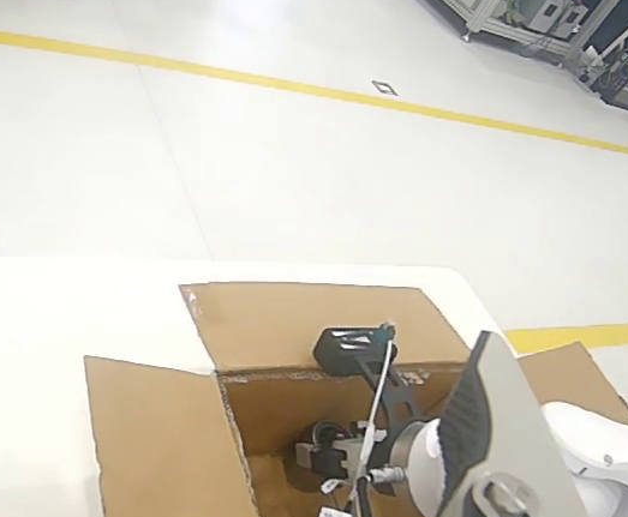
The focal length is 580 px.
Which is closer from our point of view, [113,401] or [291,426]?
[113,401]

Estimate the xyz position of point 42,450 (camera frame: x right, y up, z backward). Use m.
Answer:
(-0.258, -0.184, -0.503)

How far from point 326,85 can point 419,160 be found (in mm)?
596

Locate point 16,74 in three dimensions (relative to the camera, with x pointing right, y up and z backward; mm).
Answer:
(-1037, 656, -1907)

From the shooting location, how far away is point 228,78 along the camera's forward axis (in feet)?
8.427

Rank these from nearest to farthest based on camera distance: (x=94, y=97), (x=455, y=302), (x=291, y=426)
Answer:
(x=291, y=426) → (x=455, y=302) → (x=94, y=97)

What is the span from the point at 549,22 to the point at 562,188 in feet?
7.101

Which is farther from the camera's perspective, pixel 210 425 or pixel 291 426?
pixel 291 426

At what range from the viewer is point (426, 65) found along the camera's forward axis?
3.808 meters

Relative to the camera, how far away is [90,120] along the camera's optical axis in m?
1.917

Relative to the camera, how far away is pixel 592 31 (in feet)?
16.497

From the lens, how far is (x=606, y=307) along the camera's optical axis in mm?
2658

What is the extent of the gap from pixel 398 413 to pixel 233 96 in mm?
2198

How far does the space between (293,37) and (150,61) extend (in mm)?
1068

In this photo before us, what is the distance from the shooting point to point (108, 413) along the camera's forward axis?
353mm

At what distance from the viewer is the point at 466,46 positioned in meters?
4.455

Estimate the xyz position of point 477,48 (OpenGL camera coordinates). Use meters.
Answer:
(1.172, 1.527, -4.576)

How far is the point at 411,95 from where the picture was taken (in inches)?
131.64

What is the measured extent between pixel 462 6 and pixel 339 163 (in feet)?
8.755

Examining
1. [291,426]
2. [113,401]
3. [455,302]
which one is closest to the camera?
[113,401]

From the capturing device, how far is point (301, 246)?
6.520ft

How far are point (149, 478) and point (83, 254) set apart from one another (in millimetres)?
1277
